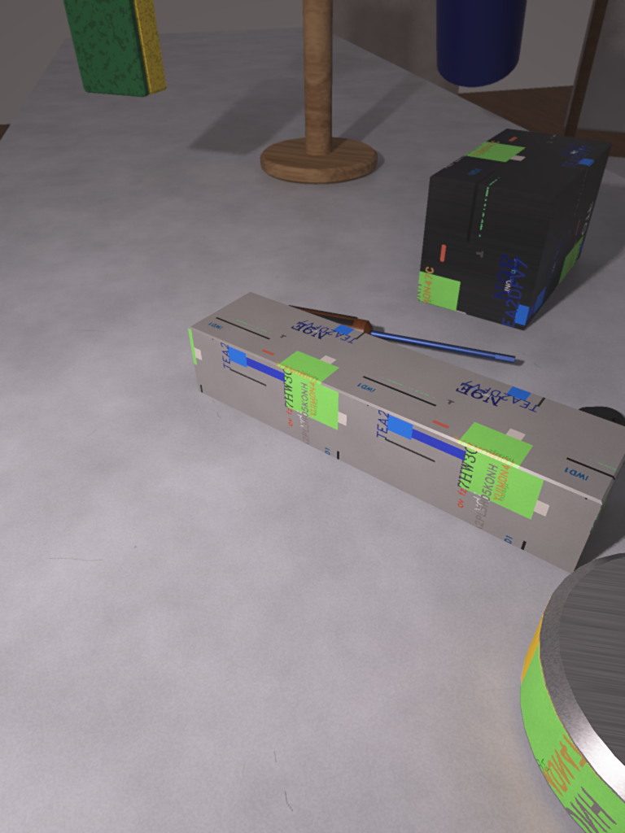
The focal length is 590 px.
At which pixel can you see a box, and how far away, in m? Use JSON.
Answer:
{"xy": [417, 423], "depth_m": 0.226}

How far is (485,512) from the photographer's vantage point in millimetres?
227

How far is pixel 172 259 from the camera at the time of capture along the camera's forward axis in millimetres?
433

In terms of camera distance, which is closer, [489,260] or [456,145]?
[489,260]

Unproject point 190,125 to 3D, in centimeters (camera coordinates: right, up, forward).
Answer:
(-15.0, 35.9, 73.4)

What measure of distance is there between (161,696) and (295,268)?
305 mm

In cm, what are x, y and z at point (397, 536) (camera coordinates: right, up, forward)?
(3.3, -4.7, 23.3)

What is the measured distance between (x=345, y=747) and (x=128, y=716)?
66 millimetres

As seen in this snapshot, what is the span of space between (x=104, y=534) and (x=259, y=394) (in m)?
0.091

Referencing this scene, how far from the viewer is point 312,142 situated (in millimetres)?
575

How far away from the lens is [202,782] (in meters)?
0.166

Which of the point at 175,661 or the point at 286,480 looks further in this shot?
the point at 286,480

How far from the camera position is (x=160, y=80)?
1.415 feet

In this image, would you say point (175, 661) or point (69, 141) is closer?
point (175, 661)

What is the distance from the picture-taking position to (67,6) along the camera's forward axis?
406mm

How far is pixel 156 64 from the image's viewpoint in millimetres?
423

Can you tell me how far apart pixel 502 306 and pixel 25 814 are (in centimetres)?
31.7

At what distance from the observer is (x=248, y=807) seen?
16.1cm
